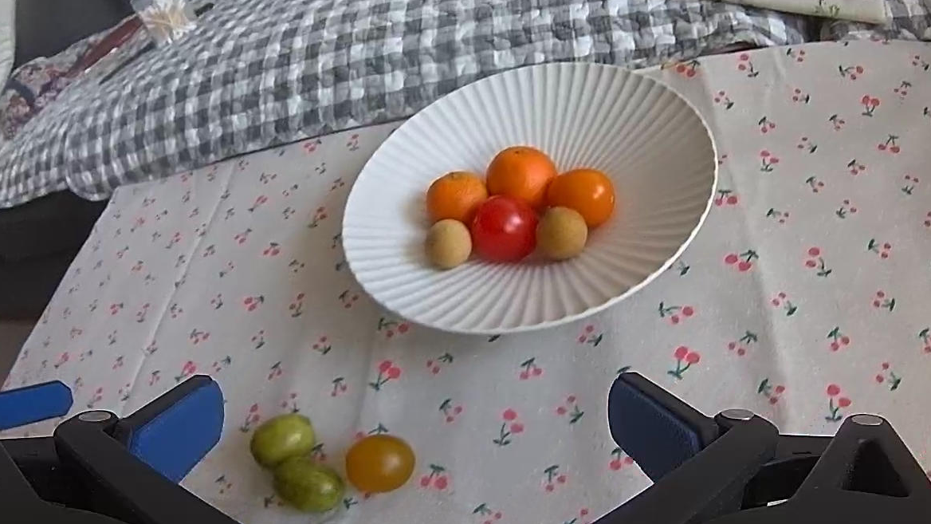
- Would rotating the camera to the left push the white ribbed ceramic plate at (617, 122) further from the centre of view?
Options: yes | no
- yes
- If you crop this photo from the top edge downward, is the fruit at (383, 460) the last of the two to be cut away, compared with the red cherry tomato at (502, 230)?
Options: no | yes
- yes
